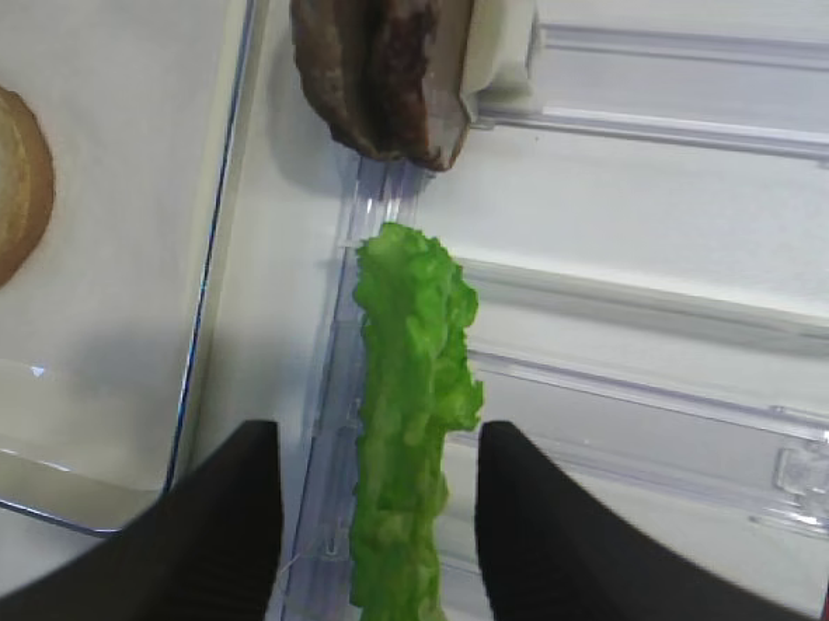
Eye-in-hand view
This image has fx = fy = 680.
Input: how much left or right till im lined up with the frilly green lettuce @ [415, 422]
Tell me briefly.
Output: Something like 0.007 metres to the right.
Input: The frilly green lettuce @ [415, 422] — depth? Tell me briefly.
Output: I'd say 0.146 metres.
